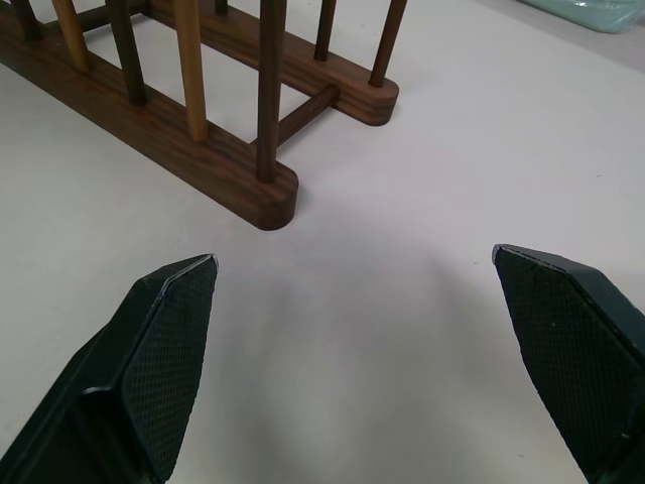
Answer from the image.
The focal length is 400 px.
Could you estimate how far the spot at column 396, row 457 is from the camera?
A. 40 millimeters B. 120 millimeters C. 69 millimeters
B. 120 millimeters

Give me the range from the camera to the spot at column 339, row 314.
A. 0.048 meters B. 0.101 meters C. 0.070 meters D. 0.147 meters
D. 0.147 meters

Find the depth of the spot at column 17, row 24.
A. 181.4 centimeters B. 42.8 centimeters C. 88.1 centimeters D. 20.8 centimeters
D. 20.8 centimeters

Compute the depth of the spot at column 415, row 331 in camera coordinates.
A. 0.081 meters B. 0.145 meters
B. 0.145 meters

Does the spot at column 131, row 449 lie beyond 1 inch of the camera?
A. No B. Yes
B. Yes

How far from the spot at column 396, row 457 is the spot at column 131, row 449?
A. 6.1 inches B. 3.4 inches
B. 3.4 inches

